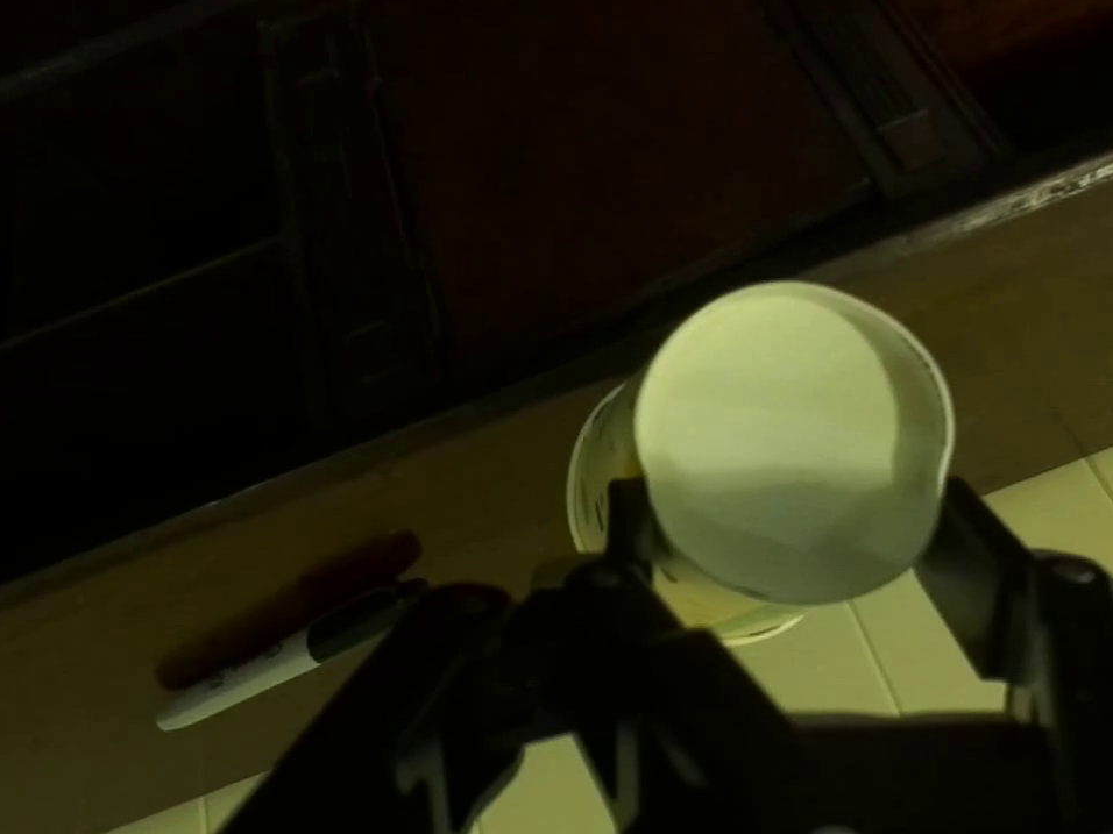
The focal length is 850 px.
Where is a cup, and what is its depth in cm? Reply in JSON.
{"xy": [778, 422], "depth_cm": 15.5}
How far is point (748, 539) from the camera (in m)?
0.15
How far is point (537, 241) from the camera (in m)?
0.30
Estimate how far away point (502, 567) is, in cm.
35.6
